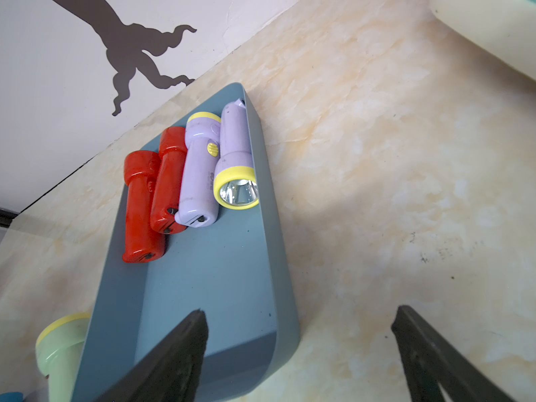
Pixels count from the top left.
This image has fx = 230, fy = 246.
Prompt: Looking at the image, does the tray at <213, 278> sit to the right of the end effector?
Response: nope

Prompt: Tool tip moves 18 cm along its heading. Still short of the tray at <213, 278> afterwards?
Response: nope

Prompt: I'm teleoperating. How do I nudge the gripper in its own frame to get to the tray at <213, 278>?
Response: left 8.4 cm; down 7.1 cm; forward 9.3 cm

